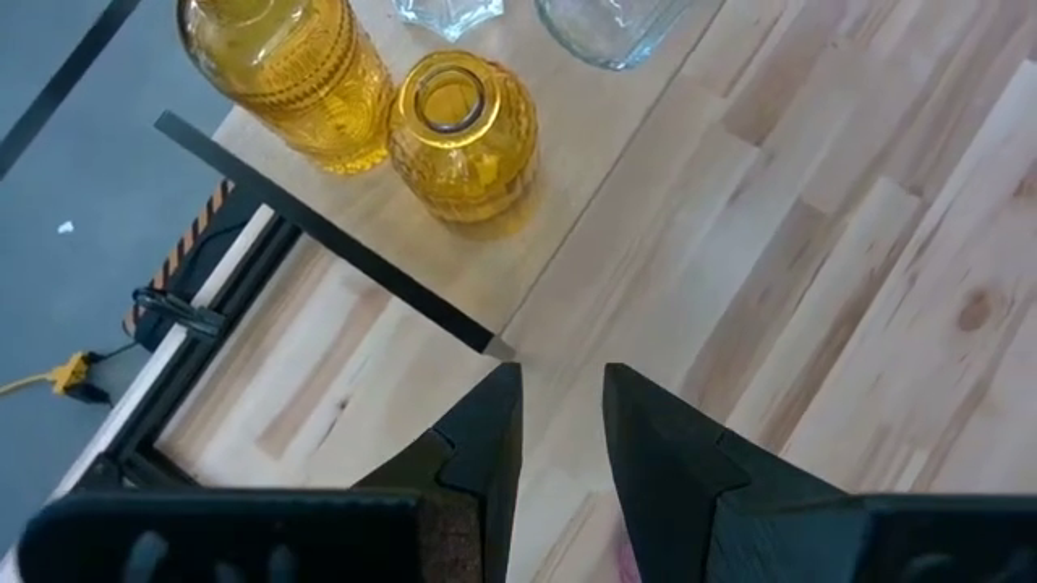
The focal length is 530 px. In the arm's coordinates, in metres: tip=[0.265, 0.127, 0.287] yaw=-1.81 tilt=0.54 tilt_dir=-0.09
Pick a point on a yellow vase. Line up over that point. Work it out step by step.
Yellow vase: at (462, 143)
Where the gripper would land: (573, 391)
Error right in the image ≈ -0.036 m
Error up in the image ≈ 0.085 m
Image right, in the arm's axes = (cos(yaw), sin(yaw)) = (cos(-1.81), sin(-1.81)) = (-0.237, -0.972)
Image up, in the arm's axes = (-sin(yaw), cos(yaw)) = (0.972, -0.237)
Move = error right * image right + error up * image up = -0.036 * (-0.237, -0.972) + 0.085 * (0.972, -0.237) = (0.091, 0.015) m
Target = tip + move = (0.265, 0.127) + (0.091, 0.015) = (0.356, 0.142) m
Length of the move = sqrt(0.091^2 + 0.015^2) = 0.092 m
Already lined up (within 0.02 m)? 0.092 >= 0.02, so no
